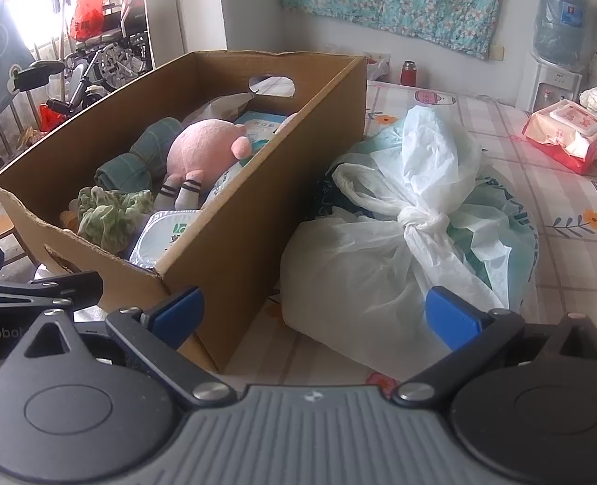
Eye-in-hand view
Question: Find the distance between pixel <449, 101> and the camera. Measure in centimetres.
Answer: I'd say 57.1 centimetres.

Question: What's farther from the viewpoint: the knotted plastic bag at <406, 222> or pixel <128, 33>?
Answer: Pixel <128, 33> is further.

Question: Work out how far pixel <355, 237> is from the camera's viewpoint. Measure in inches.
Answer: Close to 9.0 inches.

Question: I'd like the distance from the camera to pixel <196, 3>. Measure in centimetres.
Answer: Estimated at 147.7 centimetres.

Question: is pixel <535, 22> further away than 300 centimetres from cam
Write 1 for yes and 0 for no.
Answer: 0

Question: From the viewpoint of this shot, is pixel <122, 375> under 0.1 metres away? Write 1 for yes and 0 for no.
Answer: 1

